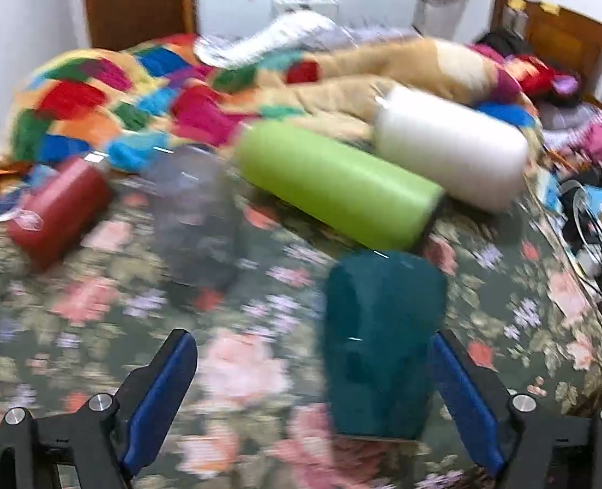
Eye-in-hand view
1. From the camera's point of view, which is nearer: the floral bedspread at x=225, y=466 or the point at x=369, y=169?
The floral bedspread at x=225, y=466
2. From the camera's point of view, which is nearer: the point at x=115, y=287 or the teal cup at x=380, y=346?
The teal cup at x=380, y=346
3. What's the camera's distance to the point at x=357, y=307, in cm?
14.6 centimeters
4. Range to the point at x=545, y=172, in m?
0.698 meters
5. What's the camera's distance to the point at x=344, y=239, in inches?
10.3 inches
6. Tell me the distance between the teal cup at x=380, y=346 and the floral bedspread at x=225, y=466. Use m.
0.111 meters
